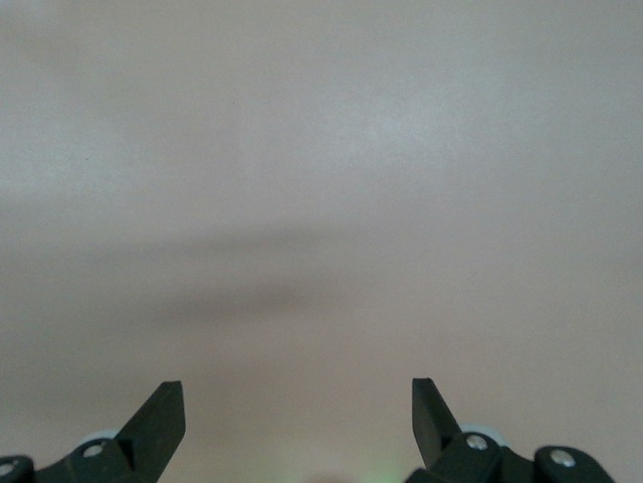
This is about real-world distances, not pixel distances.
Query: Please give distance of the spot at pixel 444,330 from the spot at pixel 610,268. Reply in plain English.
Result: Straight-line distance, the spot at pixel 444,330 to the spot at pixel 610,268: 27.5 cm.
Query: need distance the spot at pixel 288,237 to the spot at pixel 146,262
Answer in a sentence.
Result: The distance from the spot at pixel 288,237 to the spot at pixel 146,262 is 23.9 cm.
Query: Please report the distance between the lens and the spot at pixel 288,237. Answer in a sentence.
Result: The distance between the lens and the spot at pixel 288,237 is 61.8 cm.
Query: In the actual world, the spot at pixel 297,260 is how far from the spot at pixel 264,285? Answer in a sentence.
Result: The real-world distance between the spot at pixel 297,260 and the spot at pixel 264,285 is approximately 6.9 cm.
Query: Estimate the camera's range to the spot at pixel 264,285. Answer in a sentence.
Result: The z-distance from the camera to the spot at pixel 264,285 is 63.4 cm.
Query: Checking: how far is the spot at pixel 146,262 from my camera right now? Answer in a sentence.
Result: The z-distance from the camera to the spot at pixel 146,262 is 63.3 cm.
